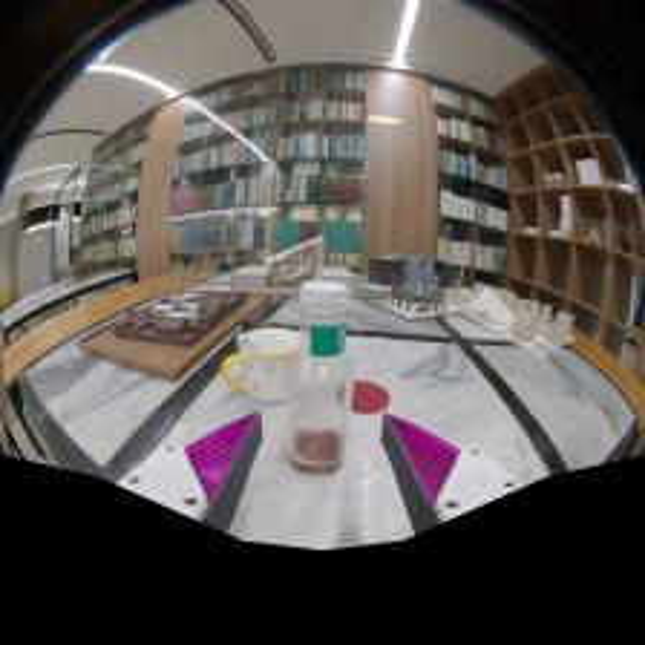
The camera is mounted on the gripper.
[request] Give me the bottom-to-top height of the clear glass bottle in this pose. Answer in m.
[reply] 0.204 m
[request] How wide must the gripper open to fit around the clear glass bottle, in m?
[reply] 0.053 m
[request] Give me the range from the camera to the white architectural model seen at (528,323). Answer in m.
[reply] 0.678 m
